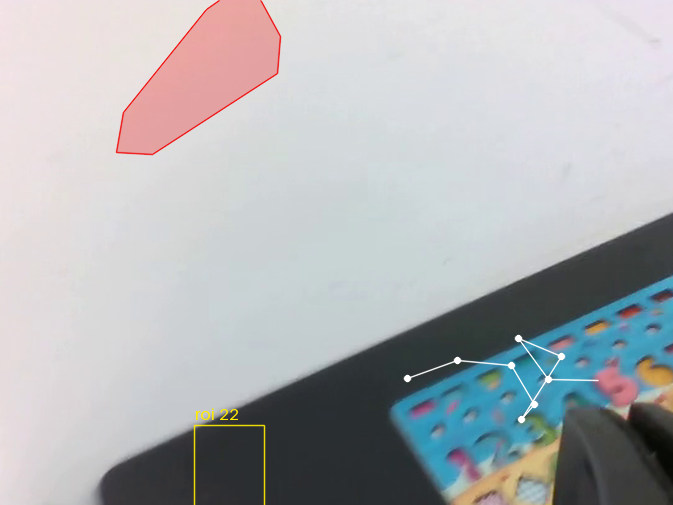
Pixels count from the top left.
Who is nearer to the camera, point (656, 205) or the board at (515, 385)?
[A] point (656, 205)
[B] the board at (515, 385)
[B]
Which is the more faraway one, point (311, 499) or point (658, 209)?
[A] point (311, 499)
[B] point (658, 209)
[B]
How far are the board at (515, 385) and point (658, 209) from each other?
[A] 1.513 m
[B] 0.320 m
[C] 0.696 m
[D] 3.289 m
[B]
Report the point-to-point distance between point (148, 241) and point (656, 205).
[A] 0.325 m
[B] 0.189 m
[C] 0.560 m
[C]
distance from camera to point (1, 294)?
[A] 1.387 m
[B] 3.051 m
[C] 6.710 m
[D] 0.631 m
[D]
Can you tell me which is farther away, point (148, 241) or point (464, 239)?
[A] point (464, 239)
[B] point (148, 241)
[A]
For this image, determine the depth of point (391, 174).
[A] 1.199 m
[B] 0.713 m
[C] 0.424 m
[B]
